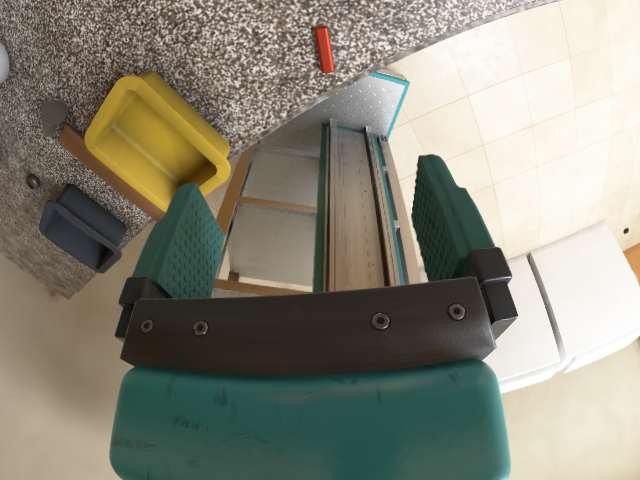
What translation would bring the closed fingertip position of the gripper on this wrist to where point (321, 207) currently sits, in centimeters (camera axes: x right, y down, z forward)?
(0.9, -6.9, 65.8)

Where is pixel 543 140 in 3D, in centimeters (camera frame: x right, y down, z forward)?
(119.5, -53.2, 118.8)

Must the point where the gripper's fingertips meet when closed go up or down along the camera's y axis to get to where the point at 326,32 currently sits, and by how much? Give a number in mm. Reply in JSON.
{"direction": "up", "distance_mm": 155}

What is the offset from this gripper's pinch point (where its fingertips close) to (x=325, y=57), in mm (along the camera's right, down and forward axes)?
(10, -140, 90)

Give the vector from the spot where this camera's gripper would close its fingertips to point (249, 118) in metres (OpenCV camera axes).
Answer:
(-0.067, -0.105, 0.146)

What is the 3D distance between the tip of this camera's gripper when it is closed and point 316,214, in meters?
0.653

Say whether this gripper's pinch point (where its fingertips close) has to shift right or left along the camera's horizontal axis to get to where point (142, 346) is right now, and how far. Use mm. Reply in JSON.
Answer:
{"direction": "left", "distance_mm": 42}

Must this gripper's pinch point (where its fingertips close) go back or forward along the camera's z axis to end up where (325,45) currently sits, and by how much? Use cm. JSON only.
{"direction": "forward", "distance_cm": 8.2}

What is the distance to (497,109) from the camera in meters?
1.107

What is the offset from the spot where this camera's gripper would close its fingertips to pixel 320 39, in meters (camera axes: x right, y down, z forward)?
(0.005, -0.151, 0.077)

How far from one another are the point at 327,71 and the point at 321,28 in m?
0.041

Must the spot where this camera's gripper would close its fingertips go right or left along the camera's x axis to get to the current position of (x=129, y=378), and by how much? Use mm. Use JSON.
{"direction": "left", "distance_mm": 43}

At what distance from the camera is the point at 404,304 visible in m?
0.064

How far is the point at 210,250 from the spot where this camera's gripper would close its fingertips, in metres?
0.051

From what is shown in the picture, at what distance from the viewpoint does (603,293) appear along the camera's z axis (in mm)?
1369

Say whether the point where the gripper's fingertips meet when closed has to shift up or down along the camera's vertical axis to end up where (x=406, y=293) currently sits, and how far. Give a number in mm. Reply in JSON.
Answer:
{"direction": "down", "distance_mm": 31}

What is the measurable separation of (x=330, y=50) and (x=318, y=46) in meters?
0.011

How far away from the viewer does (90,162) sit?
0.980 feet

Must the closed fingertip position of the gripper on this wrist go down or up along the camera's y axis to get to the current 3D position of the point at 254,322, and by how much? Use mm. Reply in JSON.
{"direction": "down", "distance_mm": 38}
